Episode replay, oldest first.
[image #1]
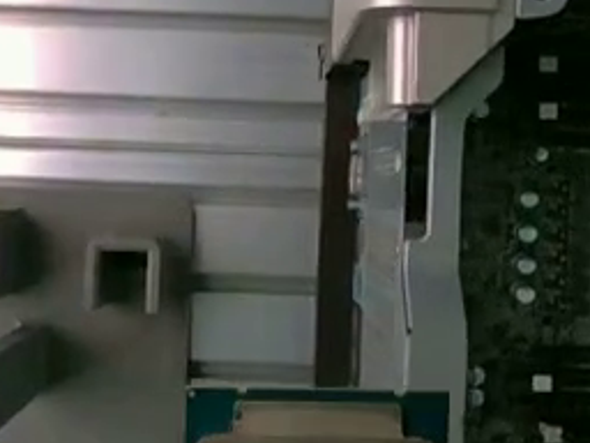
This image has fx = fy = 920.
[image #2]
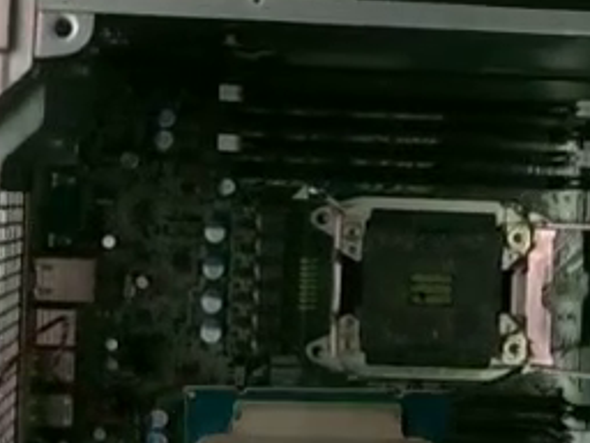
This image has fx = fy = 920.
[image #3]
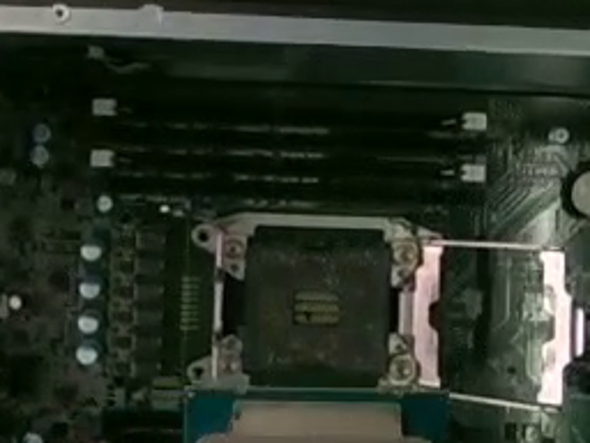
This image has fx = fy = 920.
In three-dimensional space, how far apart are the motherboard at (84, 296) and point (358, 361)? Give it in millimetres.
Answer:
about 113 millimetres
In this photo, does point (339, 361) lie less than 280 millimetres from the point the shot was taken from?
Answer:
no
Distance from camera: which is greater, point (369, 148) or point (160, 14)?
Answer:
point (369, 148)
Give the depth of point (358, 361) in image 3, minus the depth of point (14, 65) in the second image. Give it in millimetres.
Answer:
145 millimetres
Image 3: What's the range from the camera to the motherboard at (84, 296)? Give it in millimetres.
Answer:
about 365 millimetres
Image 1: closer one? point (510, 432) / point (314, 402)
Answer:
point (314, 402)
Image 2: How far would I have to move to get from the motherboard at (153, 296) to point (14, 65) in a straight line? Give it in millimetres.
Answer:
about 166 millimetres
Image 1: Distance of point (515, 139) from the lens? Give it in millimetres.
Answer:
about 401 millimetres
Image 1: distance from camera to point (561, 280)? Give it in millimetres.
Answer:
about 405 millimetres
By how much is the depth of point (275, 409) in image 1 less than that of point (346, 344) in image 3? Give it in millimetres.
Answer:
217 millimetres
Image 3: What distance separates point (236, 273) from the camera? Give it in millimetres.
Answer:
about 373 millimetres
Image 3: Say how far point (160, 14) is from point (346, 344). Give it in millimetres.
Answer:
about 191 millimetres
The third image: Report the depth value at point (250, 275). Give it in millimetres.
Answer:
about 373 millimetres
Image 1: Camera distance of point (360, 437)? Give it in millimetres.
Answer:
about 156 millimetres
